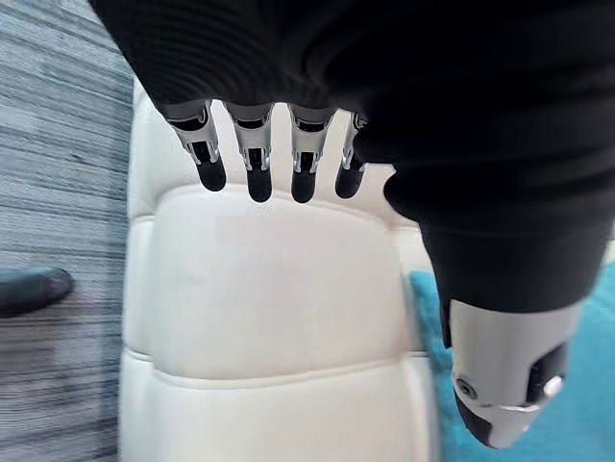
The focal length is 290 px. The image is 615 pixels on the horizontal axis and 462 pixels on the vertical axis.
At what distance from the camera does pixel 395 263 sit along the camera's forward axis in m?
0.43

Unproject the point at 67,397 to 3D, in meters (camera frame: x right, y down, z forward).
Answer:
(-0.423, 0.269, 0.495)

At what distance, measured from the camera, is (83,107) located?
57.6 cm

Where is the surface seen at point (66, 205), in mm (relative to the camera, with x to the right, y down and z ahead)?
(-461, -63, 540)

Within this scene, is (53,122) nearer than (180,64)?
No

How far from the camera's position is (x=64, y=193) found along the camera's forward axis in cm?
54.1

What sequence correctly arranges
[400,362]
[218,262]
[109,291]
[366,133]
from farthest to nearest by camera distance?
[109,291], [400,362], [218,262], [366,133]

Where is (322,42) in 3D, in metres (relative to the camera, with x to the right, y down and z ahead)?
(0.001, -0.033, 0.049)

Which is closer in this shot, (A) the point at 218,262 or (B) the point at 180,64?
(B) the point at 180,64

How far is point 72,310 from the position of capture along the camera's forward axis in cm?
51.6

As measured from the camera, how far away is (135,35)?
2.41 inches

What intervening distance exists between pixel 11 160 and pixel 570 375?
0.94 meters

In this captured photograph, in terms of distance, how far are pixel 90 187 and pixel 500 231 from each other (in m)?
0.71

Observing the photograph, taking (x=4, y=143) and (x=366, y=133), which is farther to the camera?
(x=4, y=143)

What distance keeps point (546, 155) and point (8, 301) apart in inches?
24.07

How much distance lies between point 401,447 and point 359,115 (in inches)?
17.61

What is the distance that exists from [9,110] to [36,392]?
486 mm

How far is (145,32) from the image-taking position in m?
0.06

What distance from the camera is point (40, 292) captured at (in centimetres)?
44.4

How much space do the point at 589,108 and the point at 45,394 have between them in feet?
2.34

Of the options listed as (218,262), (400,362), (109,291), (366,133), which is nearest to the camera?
(366,133)

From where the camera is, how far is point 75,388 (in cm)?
50.2

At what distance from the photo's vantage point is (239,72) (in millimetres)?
68
